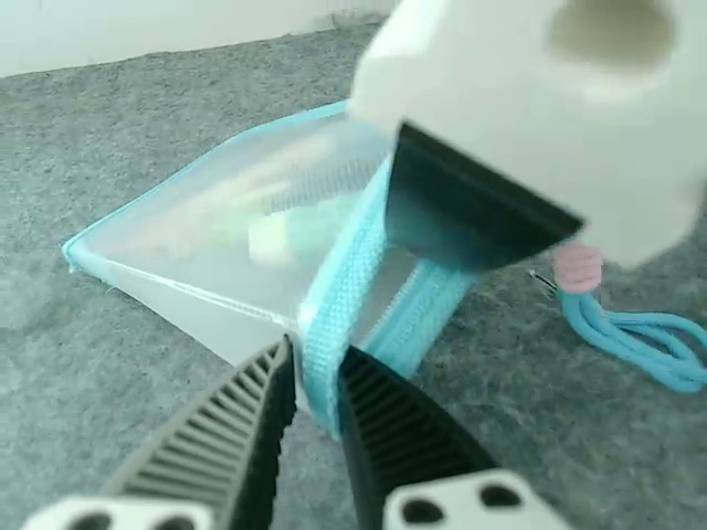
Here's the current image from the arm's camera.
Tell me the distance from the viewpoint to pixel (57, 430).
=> 21.4 cm
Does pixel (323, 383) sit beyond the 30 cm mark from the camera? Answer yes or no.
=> No
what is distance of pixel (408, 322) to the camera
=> 12.2 cm
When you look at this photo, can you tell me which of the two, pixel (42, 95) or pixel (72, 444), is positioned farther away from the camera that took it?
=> Pixel (42, 95)
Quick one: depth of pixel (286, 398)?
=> 11.1 cm
